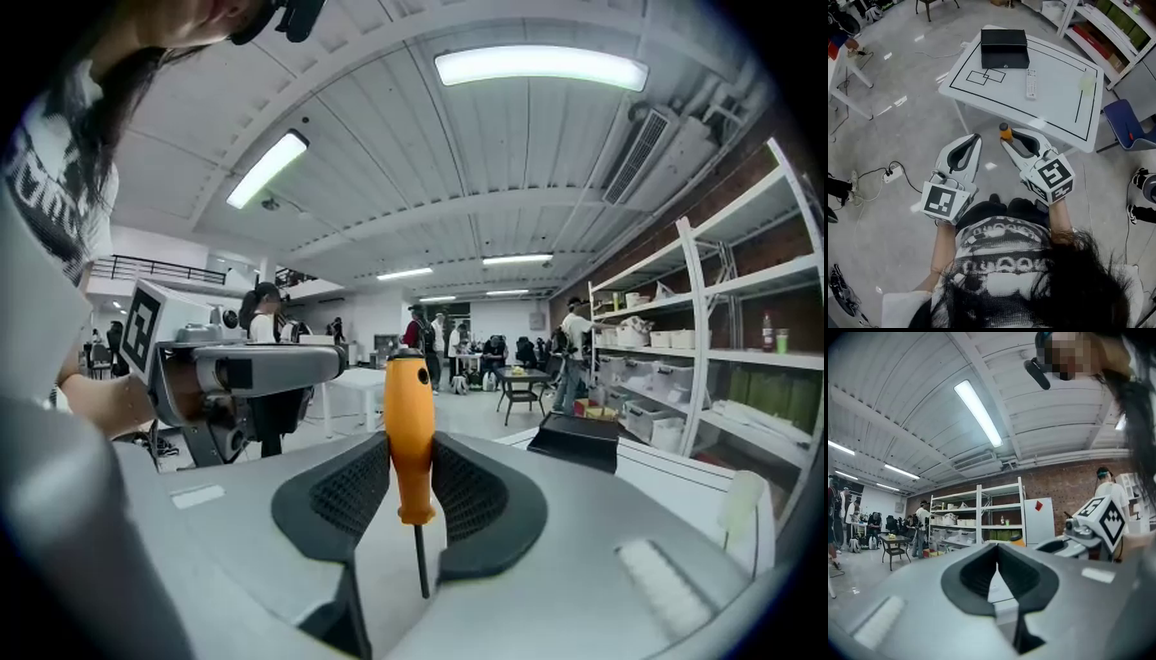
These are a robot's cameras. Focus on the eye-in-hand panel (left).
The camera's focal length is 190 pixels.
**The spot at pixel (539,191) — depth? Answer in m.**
Looks like 1.780 metres.

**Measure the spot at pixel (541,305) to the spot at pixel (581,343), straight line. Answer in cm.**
Somewhere around 352.8 centimetres.

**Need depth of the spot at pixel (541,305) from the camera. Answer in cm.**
Approximately 521.3 centimetres.

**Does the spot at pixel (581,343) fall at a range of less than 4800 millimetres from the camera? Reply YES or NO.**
YES

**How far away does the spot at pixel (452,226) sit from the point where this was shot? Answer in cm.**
About 281.6 centimetres from the camera.

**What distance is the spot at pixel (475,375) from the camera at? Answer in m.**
I'd say 4.157 metres.

